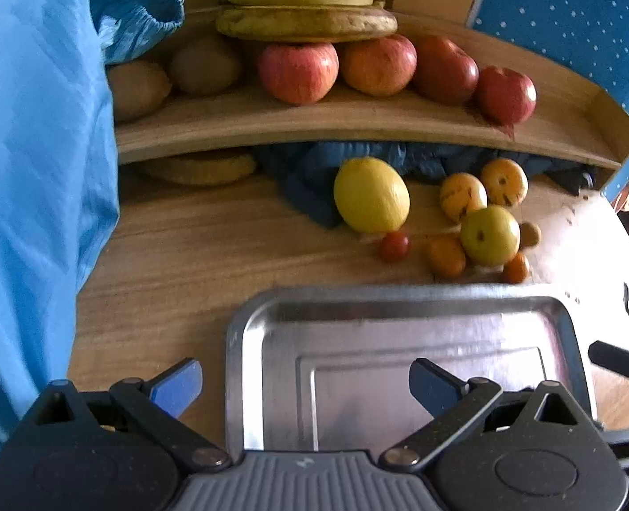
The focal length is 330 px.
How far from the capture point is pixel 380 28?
197 mm

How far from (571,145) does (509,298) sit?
0.244 meters

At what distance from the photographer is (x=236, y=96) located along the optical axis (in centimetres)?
24.2

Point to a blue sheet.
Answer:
(14,195)

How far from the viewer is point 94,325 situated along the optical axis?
0.197m

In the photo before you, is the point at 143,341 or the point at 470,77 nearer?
the point at 143,341

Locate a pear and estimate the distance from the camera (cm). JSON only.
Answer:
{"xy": [489, 235], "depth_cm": 22.2}

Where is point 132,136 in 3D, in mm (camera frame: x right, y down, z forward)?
(-138, -94, 212)

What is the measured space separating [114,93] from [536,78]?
0.464m

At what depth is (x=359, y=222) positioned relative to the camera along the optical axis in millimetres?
238

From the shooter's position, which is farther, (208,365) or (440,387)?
(208,365)

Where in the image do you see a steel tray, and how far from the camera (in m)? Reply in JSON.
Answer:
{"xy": [249, 351], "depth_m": 0.194}

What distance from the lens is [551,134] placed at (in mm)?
296

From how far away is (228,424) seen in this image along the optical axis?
0.165 metres

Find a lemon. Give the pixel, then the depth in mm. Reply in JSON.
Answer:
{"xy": [370, 194], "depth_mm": 226}

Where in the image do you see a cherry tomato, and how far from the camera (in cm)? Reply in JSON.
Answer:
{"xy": [394, 246], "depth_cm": 24.2}

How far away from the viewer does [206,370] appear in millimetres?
194

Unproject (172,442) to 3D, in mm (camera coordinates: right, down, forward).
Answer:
(-31, 40, 58)

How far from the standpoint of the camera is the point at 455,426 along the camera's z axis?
6.5 centimetres

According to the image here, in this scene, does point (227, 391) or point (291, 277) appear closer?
point (227, 391)

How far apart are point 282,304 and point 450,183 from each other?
18.2 cm

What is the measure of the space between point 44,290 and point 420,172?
0.317 metres
